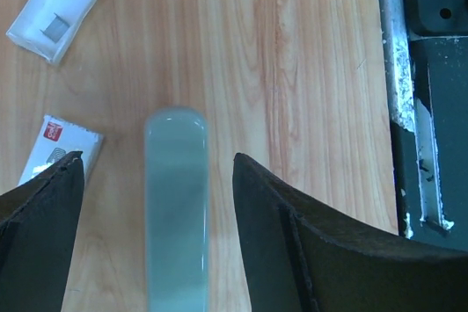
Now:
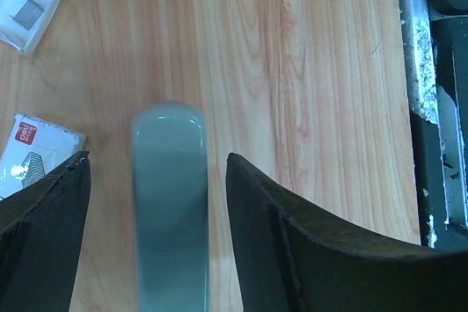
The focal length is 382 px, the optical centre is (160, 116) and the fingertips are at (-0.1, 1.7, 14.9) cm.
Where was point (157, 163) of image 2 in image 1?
[165, 160]
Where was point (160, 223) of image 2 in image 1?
[167, 214]
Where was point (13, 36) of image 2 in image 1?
[43, 48]
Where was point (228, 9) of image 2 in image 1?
[229, 27]
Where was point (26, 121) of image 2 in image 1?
[53, 121]
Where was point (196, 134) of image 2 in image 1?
[199, 134]
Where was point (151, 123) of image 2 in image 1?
[161, 124]
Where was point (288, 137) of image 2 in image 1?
[281, 141]
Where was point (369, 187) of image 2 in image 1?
[352, 186]
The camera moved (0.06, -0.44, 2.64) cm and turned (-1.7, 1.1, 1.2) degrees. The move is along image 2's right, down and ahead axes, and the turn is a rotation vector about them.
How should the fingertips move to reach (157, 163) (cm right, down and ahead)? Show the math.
In image 1: (165, 160)
Lens distortion: too large to triangulate
Estimated depth ≈ 13.4 cm
Right of the camera = (x − centre x) × depth / focal length = (157 − 160) × 13.4 / 382 = -0.1 cm
Down from the camera = (y − centre y) × depth / focal length = (163 − 116) × 13.4 / 382 = 1.6 cm
From the fingertips = (right, down, depth) − fingertips = (-0.1, 1.6, 13.4) − (-0.1, 1.7, 14.9) = (0.0, -0.1, -1.5) cm
Would the fingertips close on that exact spot? maybe
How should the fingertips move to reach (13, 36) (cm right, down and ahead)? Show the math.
In image 1: (43, 48)
Lens distortion: small
Without the rotation = (43, 48) rotated by (1.7, -1.1, -1.2) degrees = (33, 38)
Shift in x = 33 − 13 = 20 px
Pixels from centre = 33 − 160 = -127 px
Depth = (focal length × move right − pixels from centre × move ahead) / shift = (382 × 0.06 − (-127) × 2.64) / 20 = (22.92 − (-335.28)) / 20 = 358.2 / 20 = 17.9 cm
Right of the camera = (x − centre x) × depth / focal length = (13 − 160) × 17.9 / 382 = -6.9 cm
Down from the camera = (y − centre y) × depth / focal length = (36 − 116) × 17.9 / 382 = -3.7 cm
From the fingertips = (right, down, depth) − fingertips = (-6.9, -3.7, 17.9) − (-0.1, 1.7, 14.9) = (-6.8, -5.4, 3.0) cm
Would the fingertips close on that exact spot? no
